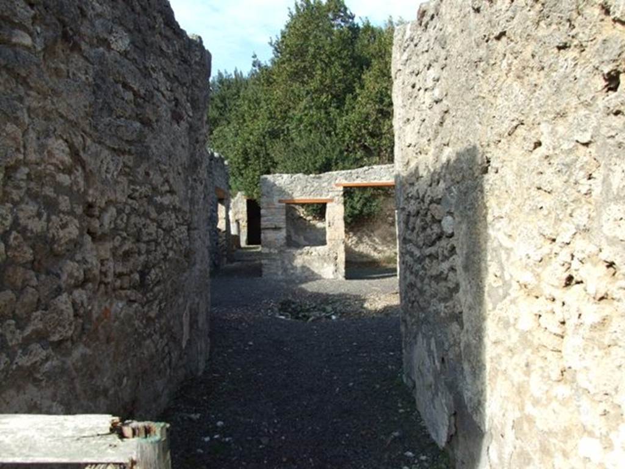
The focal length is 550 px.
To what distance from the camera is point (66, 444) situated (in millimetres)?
1299

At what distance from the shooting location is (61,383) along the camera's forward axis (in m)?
2.53

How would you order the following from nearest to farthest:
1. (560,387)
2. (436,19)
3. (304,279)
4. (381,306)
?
1. (560,387)
2. (436,19)
3. (381,306)
4. (304,279)

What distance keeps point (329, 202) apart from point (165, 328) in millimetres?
11131

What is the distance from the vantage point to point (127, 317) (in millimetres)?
3402

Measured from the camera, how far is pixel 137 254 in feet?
11.9

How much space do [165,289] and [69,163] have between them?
5.54ft

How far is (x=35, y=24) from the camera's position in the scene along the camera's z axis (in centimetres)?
238

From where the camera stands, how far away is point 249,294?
10461mm

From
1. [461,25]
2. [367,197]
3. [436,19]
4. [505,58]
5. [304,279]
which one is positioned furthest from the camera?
[367,197]

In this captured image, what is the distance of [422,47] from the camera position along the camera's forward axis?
397 cm

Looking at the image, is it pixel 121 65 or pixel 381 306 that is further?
pixel 381 306

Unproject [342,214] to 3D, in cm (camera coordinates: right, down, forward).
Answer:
(82, -54, 1495)

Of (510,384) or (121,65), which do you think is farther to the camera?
(121,65)

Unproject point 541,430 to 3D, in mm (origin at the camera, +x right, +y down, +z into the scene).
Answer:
(876, 752, 2115)

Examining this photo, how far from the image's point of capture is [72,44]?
272 cm

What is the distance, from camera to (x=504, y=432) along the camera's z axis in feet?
8.14

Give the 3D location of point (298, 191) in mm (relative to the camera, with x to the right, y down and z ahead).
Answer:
(-388, -1165, 14938)

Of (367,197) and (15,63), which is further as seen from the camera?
(367,197)

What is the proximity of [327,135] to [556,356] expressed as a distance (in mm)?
19832

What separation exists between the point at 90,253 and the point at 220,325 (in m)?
4.21

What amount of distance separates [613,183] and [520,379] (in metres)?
1.01

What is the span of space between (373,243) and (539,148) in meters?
16.5
